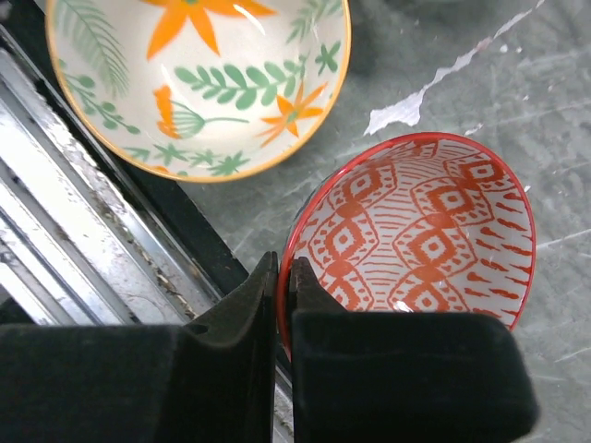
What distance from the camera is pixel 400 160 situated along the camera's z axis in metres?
0.16

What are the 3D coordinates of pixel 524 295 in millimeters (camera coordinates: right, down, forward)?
(101, 35, 164)

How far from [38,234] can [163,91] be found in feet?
0.36

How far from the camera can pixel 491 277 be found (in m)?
0.17

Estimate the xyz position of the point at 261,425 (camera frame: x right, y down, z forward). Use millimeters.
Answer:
(-9, 44, 77)

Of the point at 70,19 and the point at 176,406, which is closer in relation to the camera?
the point at 176,406

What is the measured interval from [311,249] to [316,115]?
6.1 centimetres

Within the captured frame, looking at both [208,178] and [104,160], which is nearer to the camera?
[208,178]

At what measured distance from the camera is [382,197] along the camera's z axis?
0.17 metres

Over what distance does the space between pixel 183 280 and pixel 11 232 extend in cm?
10.0

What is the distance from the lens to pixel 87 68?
0.15 meters

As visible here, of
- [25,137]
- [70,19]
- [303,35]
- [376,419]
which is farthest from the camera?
[25,137]

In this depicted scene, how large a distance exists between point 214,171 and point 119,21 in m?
0.09

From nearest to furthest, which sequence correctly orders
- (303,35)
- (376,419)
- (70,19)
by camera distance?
(376,419)
(70,19)
(303,35)

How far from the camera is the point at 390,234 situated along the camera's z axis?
0.18 meters

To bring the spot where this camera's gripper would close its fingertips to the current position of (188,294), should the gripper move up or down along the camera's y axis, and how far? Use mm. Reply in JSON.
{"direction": "down", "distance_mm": 28}

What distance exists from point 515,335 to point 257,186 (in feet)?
0.61

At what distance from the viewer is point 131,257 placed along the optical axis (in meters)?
0.21

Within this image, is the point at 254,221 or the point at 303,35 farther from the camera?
the point at 254,221

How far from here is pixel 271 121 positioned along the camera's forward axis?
0.18 metres

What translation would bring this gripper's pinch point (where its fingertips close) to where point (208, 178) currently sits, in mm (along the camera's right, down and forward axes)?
(-36, -34, 2)

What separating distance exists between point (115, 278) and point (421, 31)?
22.4cm

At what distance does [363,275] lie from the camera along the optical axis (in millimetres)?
185

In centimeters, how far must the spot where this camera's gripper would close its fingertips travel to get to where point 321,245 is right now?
2.9

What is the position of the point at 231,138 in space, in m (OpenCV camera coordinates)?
(-0.036, -0.041, 0.185)

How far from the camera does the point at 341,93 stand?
0.20 m

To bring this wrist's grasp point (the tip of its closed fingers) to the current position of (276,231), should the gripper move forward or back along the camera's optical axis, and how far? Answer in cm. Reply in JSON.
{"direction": "forward", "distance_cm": 6.3}
